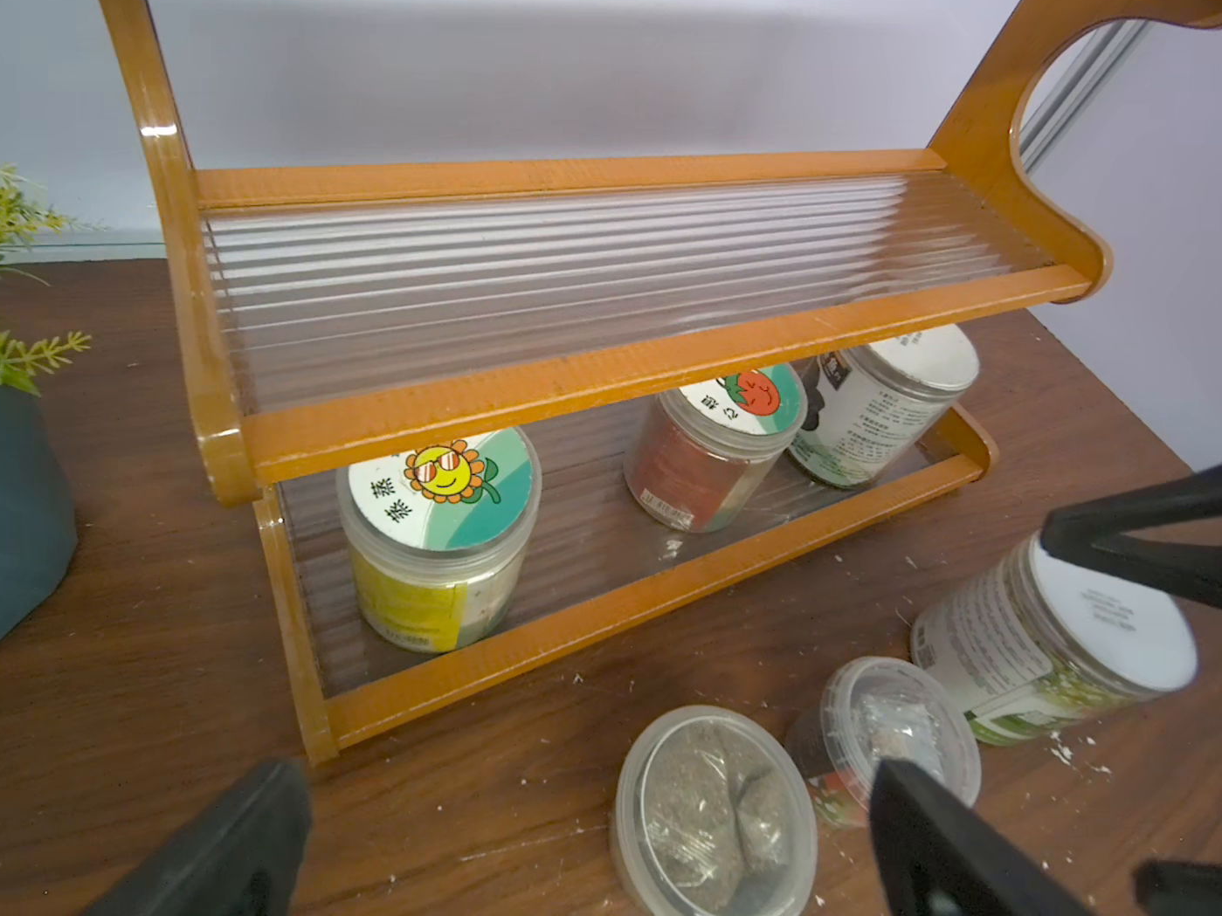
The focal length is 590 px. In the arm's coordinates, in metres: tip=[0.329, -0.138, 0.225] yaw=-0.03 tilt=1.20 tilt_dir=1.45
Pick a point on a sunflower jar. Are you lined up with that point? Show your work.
Sunflower jar: at (438, 540)
Where the gripper would land if lowered straight down: (471, 906)
Error right in the image ≈ -0.033 m
Error up in the image ≈ 0.098 m
Image right, in the arm's axes = (cos(yaw), sin(yaw)) = (cos(-0.03), sin(-0.03)) = (1.000, -0.030)
Image up, in the arm's axes = (-sin(yaw), cos(yaw)) = (0.030, 1.000)
Move = error right × image right + error up × image up = -0.033 × (1.000, -0.030) + 0.098 × (0.030, 1.000) = (-0.030, 0.099) m
New position = tip + move = (0.329, -0.138) + (-0.030, 0.099) = (0.299, -0.039) m
Length of the move = √((-0.030)² + 0.099²) = 0.103 m
Lined up (within 0.02 m)? 0.103 ≥ 0.02, so no
